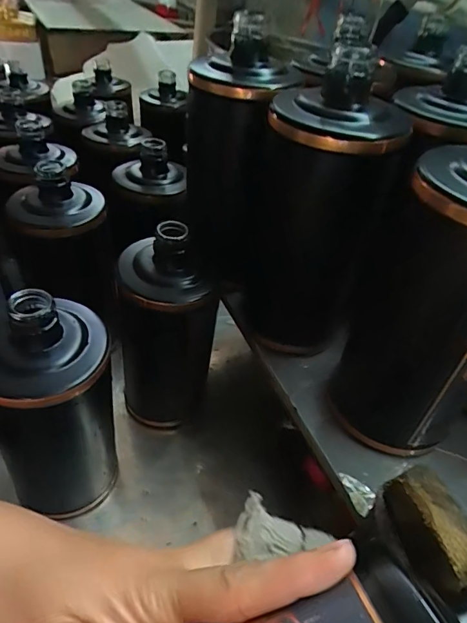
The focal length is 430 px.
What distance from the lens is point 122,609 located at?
167mm

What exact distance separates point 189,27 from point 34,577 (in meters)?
0.87

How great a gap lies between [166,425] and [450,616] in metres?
0.32

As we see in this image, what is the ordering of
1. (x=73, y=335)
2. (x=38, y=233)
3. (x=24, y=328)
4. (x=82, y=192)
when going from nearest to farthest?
(x=24, y=328)
(x=73, y=335)
(x=38, y=233)
(x=82, y=192)

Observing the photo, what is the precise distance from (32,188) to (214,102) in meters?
0.20

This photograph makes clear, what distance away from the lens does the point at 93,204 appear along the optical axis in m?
0.38

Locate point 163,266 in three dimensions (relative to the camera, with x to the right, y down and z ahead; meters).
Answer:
(-0.052, -0.034, 0.324)

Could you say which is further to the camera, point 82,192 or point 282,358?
point 82,192

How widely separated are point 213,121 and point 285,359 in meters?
0.19

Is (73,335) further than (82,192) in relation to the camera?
No

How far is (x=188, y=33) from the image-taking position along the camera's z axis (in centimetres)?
80.4

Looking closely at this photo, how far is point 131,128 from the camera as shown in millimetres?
505

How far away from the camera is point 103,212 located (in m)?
0.38

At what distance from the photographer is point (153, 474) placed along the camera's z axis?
0.40 metres

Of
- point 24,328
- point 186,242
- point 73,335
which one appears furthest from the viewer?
point 186,242

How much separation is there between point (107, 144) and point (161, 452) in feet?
1.11

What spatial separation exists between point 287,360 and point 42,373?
0.17m

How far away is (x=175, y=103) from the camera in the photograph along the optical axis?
1.954 feet

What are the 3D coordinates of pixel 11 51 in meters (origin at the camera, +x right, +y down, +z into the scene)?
(-0.423, -0.497, 0.828)

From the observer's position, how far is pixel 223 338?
0.55m

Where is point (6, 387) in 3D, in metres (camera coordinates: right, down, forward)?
(-0.125, 0.042, 0.240)

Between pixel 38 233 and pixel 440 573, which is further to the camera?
pixel 38 233

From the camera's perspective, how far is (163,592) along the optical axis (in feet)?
0.56
